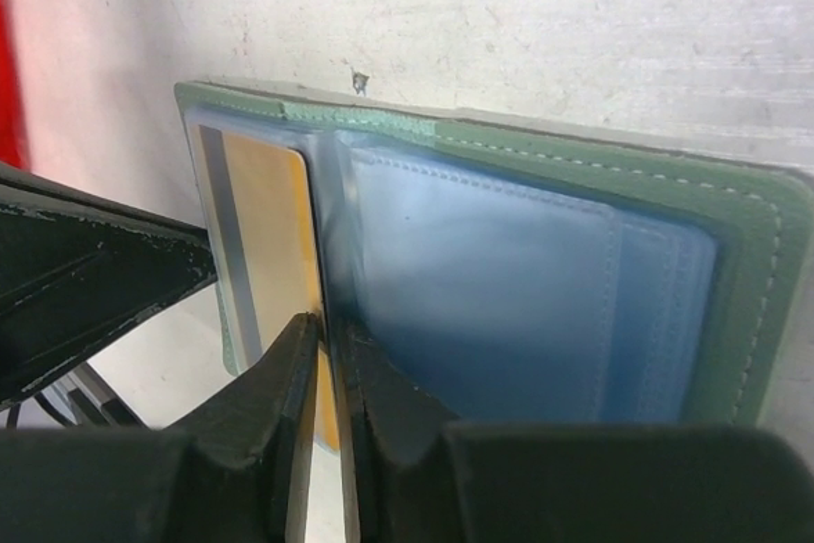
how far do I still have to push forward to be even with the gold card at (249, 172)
Around 0.031 m.
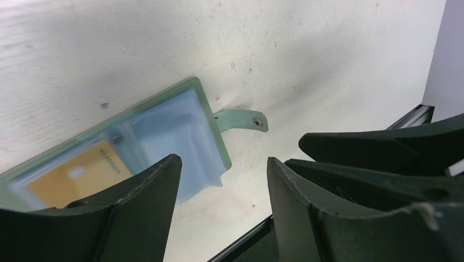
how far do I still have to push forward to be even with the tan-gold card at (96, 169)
Around 0.007 m.
